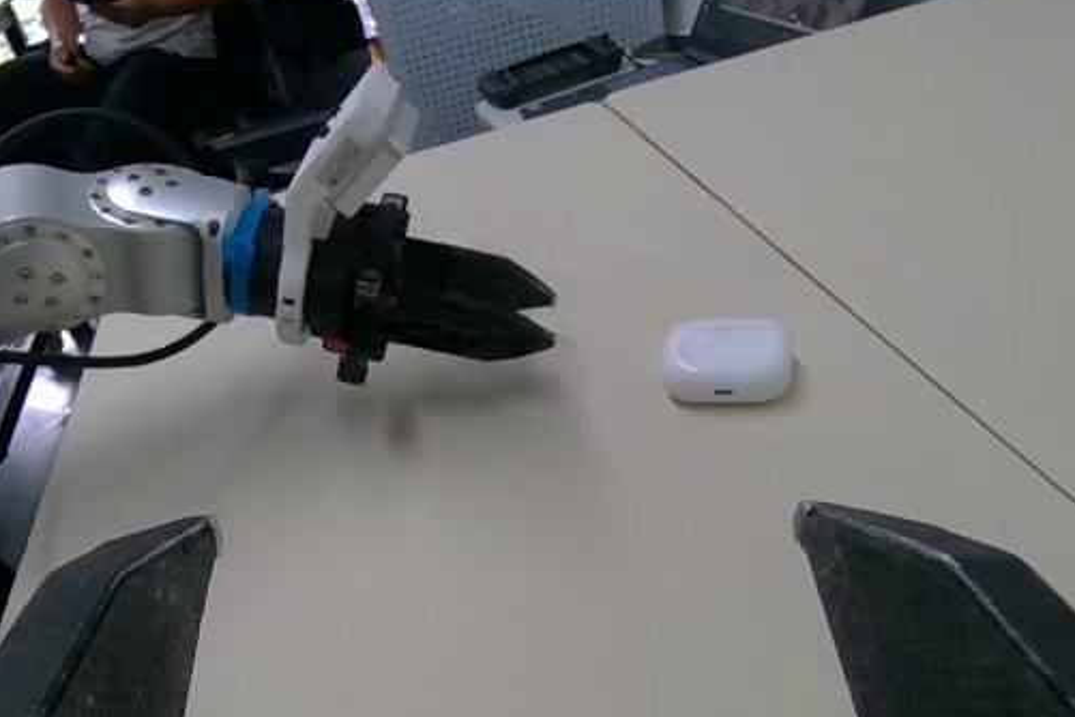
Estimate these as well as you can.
### Planning a pinch grasp on the rounded white earbud case: how wide is it? Use centimetres. Digits only.
5.2

